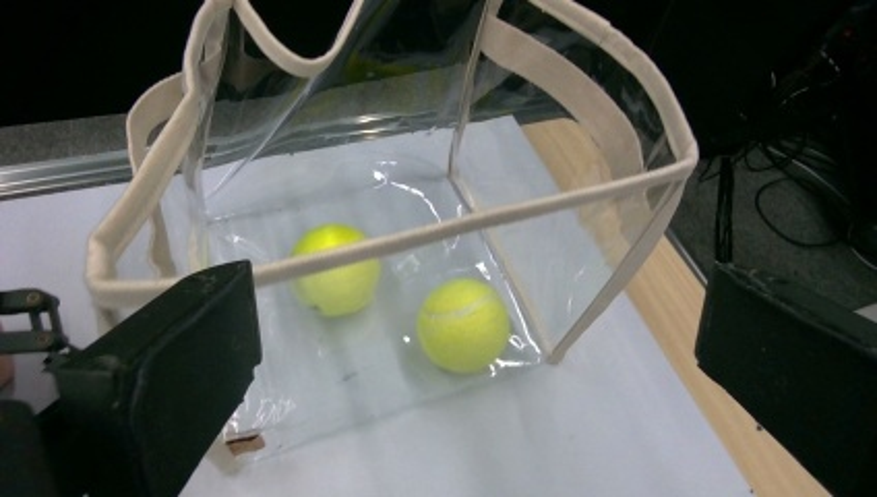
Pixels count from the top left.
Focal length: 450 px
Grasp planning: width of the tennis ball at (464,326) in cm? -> 6.2 centimetres
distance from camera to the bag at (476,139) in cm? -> 47.9 centimetres
